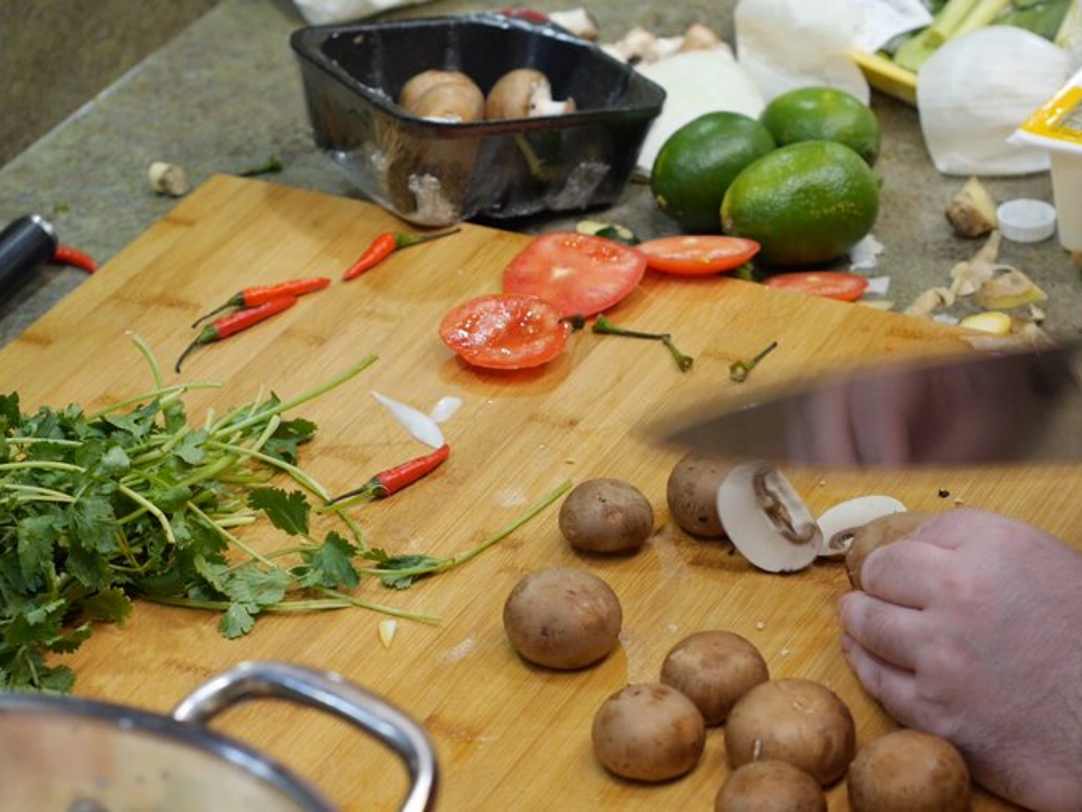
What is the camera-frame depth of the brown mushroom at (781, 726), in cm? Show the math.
Edges: (723, 735), (856, 735)
Physical size parallel to the image plane ≈ 12.1 cm
Size in the image = 856 - 723 = 133 px
Focal length ≈ 1580 px
Distance from the camera = focal length · physical size / size in the image = 1580 · 12.1 / 133 = 143.7 cm
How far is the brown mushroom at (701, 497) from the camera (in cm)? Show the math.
Edges: (699, 457), (699, 539)
Physical size parallel to the image plane ≈ 9.0 cm
Size in the image = 539 - 457 = 82 px
Distance from the camera = focal length · physical size / size in the image = 1580 · 9.0 / 82 = 173.4 cm
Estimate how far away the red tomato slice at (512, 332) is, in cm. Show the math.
Edges: (439, 332), (570, 332)
Physical size parallel to the image plane ≈ 17.1 cm
Size in the image = 570 - 439 = 131 px
Distance from the camera = focal length · physical size / size in the image = 1580 · 17.1 / 131 = 206.2 cm
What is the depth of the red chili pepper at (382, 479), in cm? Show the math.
Edges: (328, 505), (449, 453)
Physical size parallel to the image plane ≈ 15.5 cm
Size in the image = √((449 - 328)² + (505 - 453)²) = 132 px
Distance from the camera = focal length · physical size / size in the image = 1580 · 15.5 / 132 = 185.5 cm
